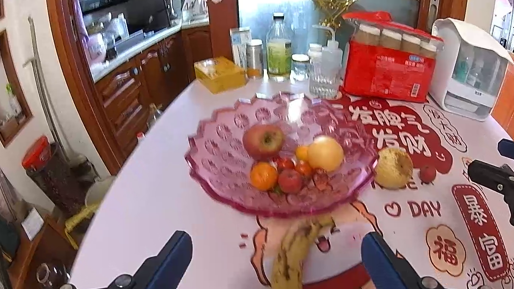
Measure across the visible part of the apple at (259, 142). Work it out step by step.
Actual span ≈ 6.3 cm
Endpoints: (242, 142), (283, 142)
Span in the image = 283 - 242 = 41 px
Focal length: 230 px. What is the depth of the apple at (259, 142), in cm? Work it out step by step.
Depth = focal length · actual span / span in the image = 230 · 6.3 / 41 = 35.3 cm
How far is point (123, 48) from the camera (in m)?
1.077
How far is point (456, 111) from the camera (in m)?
0.540
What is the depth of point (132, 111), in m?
1.258
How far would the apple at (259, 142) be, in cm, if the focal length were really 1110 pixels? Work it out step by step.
Depth = focal length · actual span / span in the image = 1110 · 6.3 / 41 = 170.6 cm
